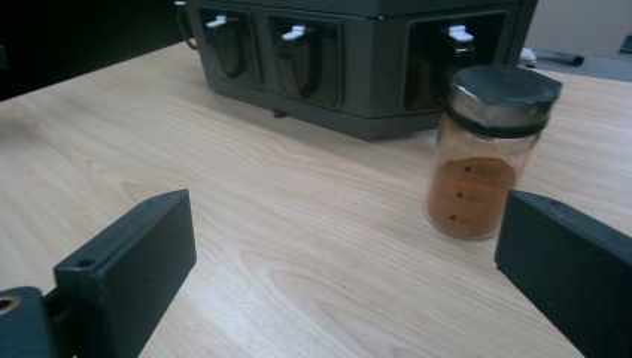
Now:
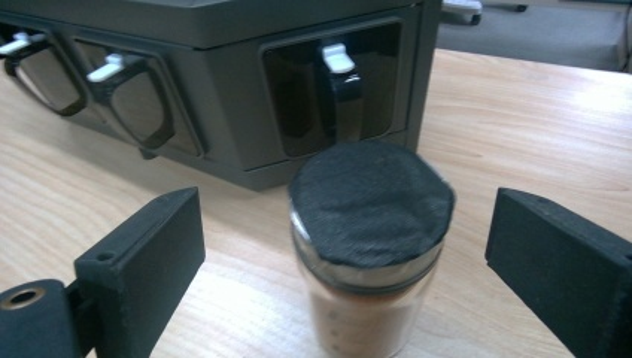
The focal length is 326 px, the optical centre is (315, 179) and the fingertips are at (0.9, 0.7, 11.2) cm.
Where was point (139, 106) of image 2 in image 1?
[302, 65]
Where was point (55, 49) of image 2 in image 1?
[243, 27]
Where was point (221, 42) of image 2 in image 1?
[387, 14]
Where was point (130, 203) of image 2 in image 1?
[271, 141]
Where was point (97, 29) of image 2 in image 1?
[288, 8]
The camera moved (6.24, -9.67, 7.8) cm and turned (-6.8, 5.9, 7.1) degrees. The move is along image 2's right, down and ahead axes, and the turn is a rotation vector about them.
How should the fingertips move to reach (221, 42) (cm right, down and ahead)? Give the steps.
In image 1: (387, 14)
Lens distortion: small
With the camera's turn undone = (387, 14) rotated by (6.8, -5.9, -7.1) degrees = (332, -41)
Shift in x = 332 − 221 = 111 px
Pixels from centre = 332 − 315 = 17 px
Depth = (focal length × move right − pixels from centre × move ahead) / shift = (326 × 6.24 − 17 × 7.8) / 111 = (2034.24 − 132.6) / 111 = 1901.64 / 111 = 17.1 cm
Right of the camera = (x − centre x) × depth / focal length = (221 − 315) × 17.1 / 326 = -4.9 cm
Down from the camera = (y − centre y) × depth / focal length = (42 − 179) × 17.1 / 326 = -7.2 cm
Offset = (right, down, depth) − fingertips = (-4.9, -7.2, 17.1) − (0.9, 0.7, 11.2) = (-5.8, -7.9, 5.9) cm
Between the fingers? no
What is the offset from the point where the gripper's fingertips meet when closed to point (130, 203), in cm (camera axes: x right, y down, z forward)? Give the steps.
In image 1: (271, 141)
Lens distortion: small
With the camera's turn undone = (271, 141) rotated by (6.8, -5.9, -7.1) degrees = (228, 108)
Shift in x = 228 − 130 = 98 px
Pixels from centre = 228 − 315 = -87 px
Depth = (focal length × move right − pixels from centre × move ahead) / shift = (326 × 6.24 − (-87) × 7.8) / 98 = (2034.24 − (-678.6)) / 98 = 2712.84 / 98 = 27.7 cm
Right of the camera ≈ -15.9 cm
Down from the camera ≈ 2.1 cm
Offset = (right, down, depth) − fingertips = (-15.9, 2.1, 27.7) − (0.9, 0.7, 11.2) = (-16.8, 1.4, 16.5) cm
Between the fingers? no
